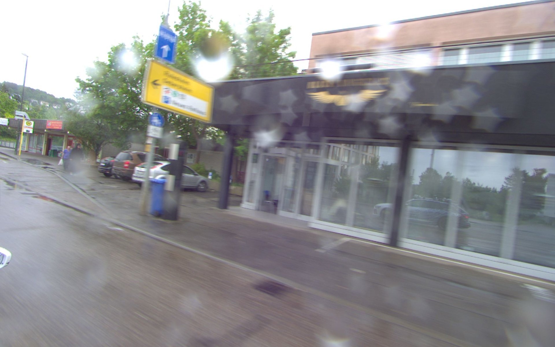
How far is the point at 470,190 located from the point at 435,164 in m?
1.04

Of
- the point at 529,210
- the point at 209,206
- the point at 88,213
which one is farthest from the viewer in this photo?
the point at 209,206

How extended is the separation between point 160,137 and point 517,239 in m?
9.64

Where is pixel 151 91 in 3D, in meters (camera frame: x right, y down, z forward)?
(-3.52, -2.37, 7.86)

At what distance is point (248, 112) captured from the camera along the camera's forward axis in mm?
10358

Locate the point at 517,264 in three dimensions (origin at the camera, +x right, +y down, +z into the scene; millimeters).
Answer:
(5615, 1878, 6714)

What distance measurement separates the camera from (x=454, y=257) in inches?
287

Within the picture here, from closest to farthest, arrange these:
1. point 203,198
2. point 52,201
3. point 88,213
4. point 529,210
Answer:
point 529,210 < point 88,213 < point 52,201 < point 203,198

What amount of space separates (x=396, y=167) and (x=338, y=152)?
5.97ft

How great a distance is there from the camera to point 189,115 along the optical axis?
8.89 metres

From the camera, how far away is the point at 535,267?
655 centimetres

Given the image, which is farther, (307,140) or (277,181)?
(277,181)

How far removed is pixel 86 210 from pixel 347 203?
7721 millimetres

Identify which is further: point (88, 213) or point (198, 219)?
point (198, 219)

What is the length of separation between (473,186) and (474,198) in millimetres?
307

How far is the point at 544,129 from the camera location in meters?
5.57

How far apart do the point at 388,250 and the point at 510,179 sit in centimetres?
332

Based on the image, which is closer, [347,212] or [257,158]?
[347,212]

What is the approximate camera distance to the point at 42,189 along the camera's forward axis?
11099 mm

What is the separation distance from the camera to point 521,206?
6824 mm

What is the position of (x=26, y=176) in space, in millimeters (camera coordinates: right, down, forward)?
(-12665, -236, 14339)

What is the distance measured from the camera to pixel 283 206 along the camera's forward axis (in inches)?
443

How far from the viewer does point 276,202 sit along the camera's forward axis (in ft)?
45.4
